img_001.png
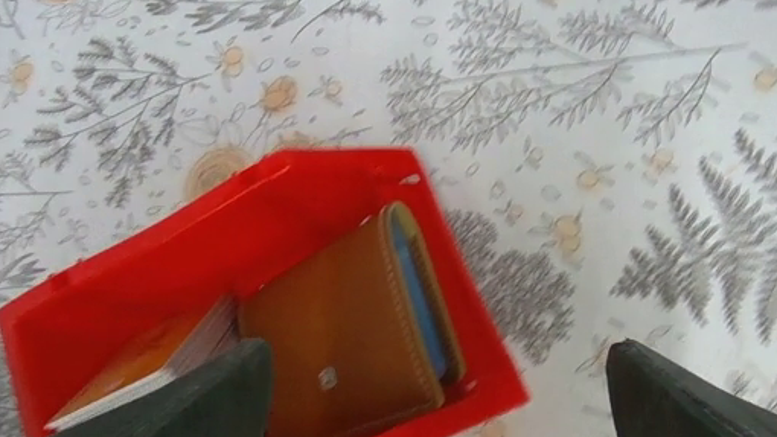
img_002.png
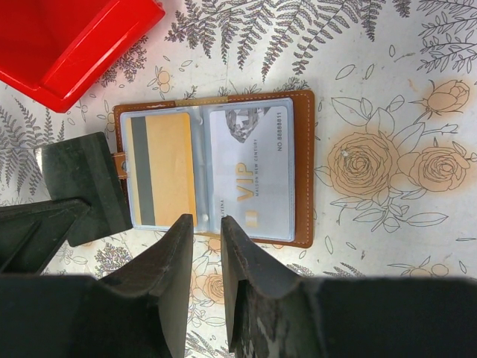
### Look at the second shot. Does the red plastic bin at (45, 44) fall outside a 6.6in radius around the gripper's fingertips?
Yes.

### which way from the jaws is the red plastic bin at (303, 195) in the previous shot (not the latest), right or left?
Left.

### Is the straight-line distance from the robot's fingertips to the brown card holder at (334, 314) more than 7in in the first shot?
No.

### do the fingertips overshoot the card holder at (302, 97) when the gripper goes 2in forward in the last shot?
No.

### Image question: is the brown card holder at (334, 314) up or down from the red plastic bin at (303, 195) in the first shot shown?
Down.

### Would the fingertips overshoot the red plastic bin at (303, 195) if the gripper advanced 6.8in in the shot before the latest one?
Yes.

